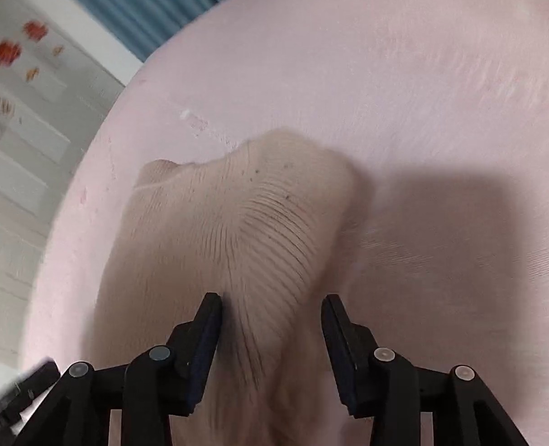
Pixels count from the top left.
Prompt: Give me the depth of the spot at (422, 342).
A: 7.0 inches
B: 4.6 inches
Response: B

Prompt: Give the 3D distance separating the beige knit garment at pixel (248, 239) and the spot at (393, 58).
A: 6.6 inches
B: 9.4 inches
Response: B

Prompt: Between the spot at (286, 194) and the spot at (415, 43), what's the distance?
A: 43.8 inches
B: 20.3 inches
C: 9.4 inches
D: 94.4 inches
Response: C

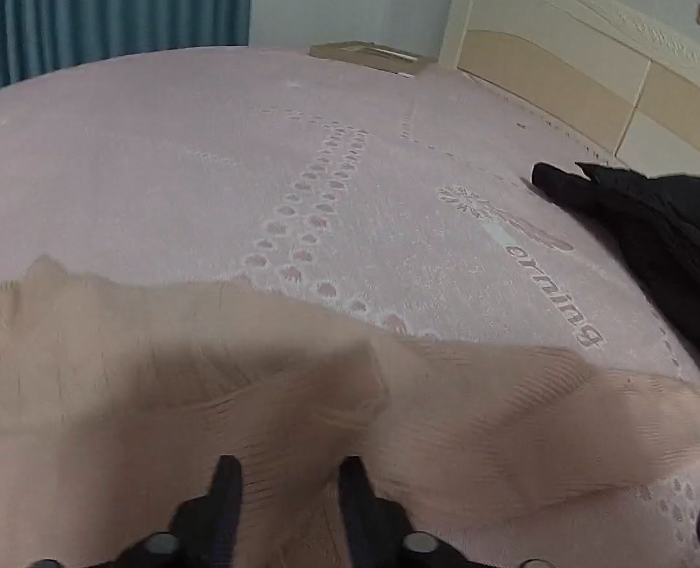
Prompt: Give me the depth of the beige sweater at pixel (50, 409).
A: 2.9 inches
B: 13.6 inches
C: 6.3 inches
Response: C

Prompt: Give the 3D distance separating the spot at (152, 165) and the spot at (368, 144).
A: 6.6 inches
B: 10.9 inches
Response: B

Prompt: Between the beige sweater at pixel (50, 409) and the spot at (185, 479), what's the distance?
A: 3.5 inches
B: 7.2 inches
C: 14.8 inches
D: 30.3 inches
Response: A

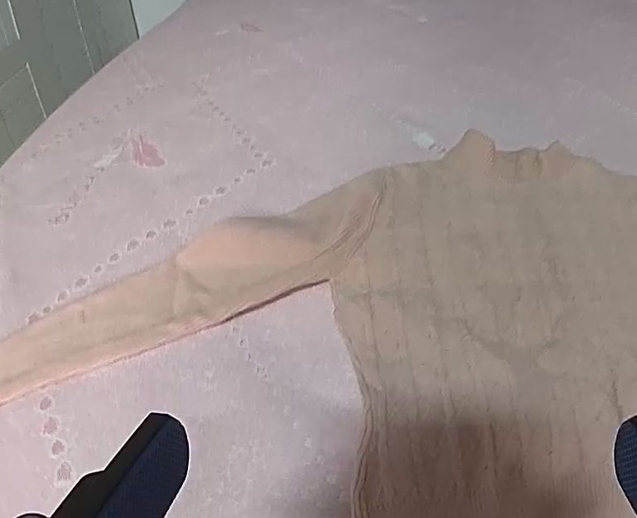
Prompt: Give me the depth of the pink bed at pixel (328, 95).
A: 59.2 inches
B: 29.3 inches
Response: B

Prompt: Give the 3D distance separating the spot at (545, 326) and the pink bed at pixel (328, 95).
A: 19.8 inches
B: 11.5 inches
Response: A

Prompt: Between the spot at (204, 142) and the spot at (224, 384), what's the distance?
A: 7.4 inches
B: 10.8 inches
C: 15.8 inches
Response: C

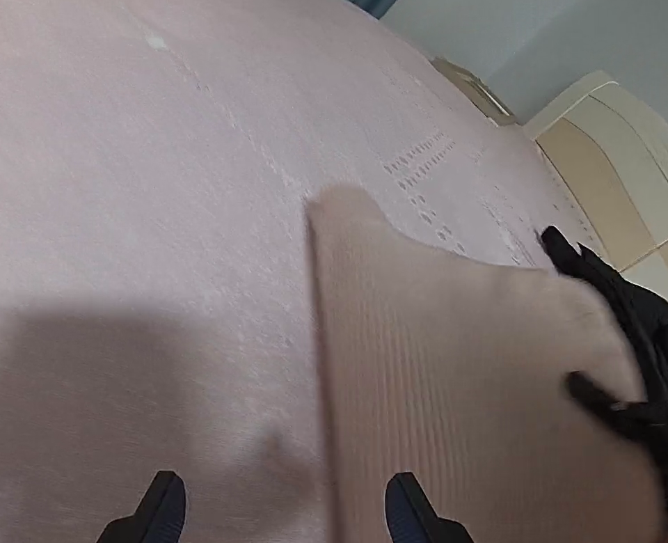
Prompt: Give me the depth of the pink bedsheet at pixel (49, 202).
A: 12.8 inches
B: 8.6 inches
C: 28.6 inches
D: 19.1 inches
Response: B

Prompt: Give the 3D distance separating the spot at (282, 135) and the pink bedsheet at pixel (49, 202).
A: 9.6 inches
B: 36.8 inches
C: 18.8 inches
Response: A

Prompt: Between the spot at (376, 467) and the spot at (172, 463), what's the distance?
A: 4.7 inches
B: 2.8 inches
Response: A

